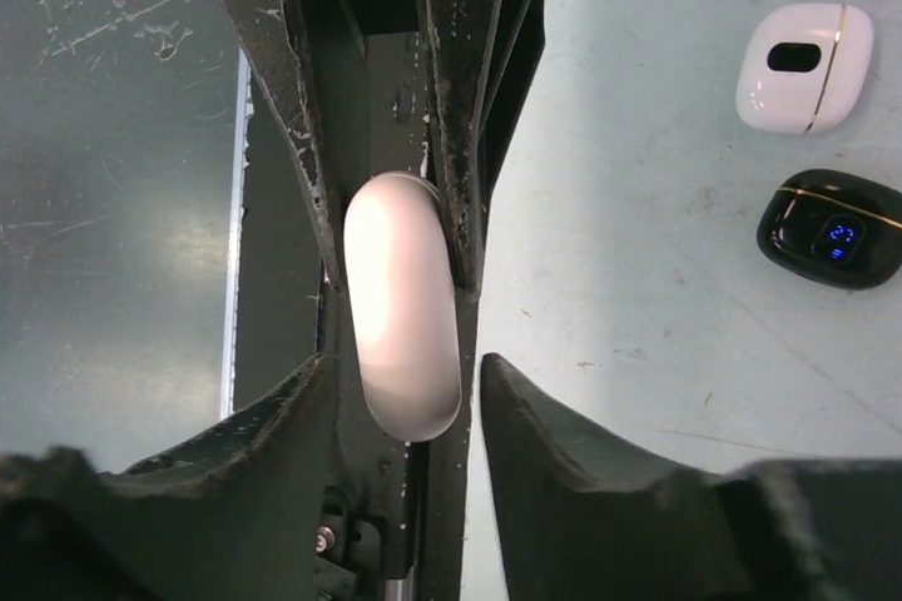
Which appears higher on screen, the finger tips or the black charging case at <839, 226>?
The black charging case at <839, 226>.
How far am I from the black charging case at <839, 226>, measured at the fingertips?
0.197 m.
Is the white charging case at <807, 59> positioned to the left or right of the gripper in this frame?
Right.
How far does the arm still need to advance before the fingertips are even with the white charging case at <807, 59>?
0.137 m.
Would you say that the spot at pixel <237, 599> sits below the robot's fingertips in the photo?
Yes.
